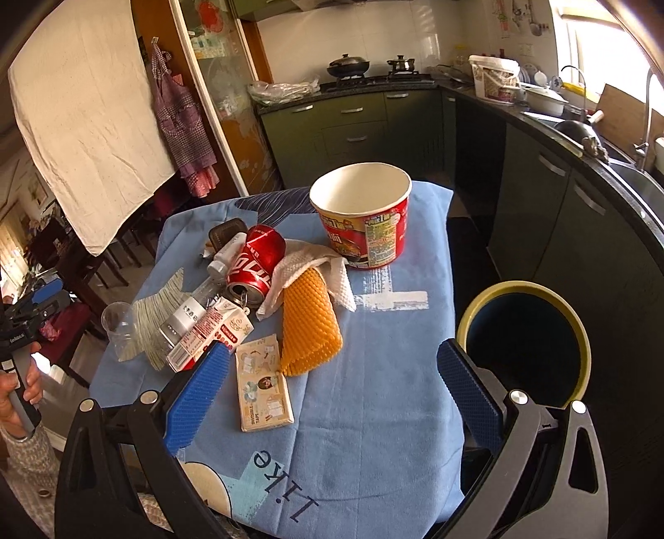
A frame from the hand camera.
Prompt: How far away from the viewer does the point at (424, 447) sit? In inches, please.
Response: 7.3 inches.

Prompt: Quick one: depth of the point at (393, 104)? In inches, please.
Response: 54.9 inches.

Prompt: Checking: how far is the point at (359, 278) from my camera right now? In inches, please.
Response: 13.6 inches.

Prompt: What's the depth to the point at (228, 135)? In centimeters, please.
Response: 122.7 centimeters.

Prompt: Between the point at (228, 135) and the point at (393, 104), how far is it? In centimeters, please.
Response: 106.6 centimeters.

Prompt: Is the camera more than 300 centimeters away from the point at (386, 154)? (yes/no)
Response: No.

